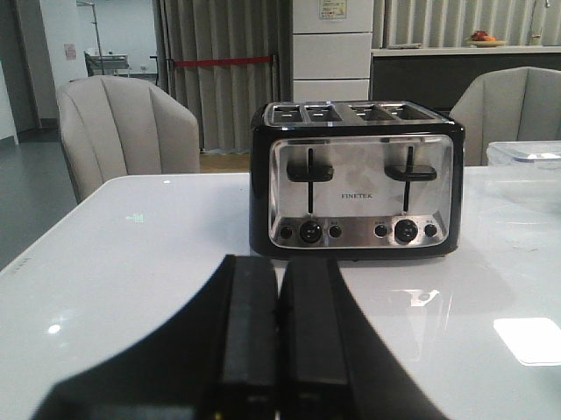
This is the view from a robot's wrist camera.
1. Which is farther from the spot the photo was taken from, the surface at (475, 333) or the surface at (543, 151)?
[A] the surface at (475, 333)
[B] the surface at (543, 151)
B
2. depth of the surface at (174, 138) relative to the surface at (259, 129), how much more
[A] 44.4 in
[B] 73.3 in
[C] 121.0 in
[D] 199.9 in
A
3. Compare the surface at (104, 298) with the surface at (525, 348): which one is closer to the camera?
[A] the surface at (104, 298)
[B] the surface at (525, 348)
B
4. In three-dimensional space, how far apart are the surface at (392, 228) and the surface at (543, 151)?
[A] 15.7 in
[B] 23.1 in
A
